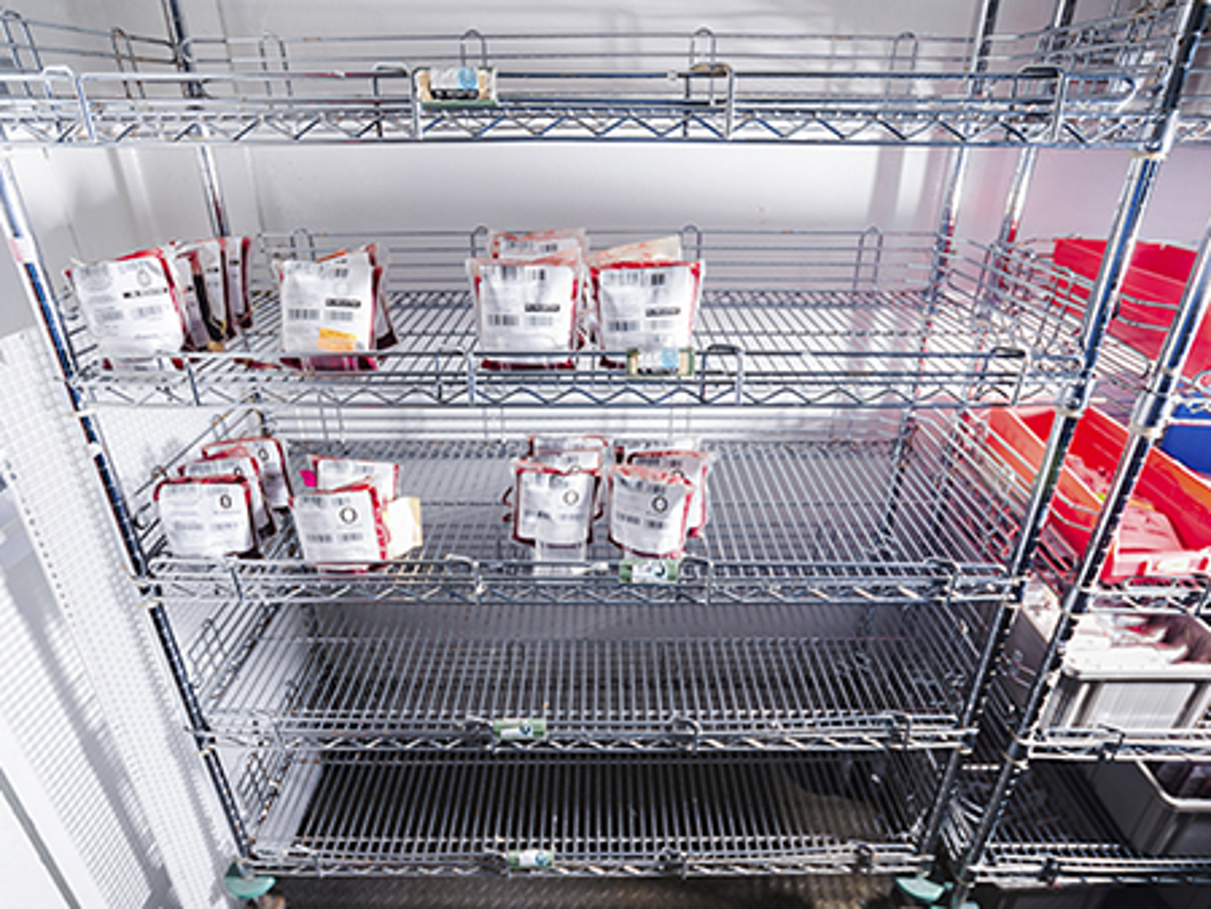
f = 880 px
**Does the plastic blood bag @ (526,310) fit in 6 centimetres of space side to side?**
no

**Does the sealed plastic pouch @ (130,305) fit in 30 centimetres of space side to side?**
yes

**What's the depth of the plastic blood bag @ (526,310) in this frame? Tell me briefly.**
Approximately 104.4 centimetres.

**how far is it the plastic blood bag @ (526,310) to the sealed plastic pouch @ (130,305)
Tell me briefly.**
approx 45.8 centimetres

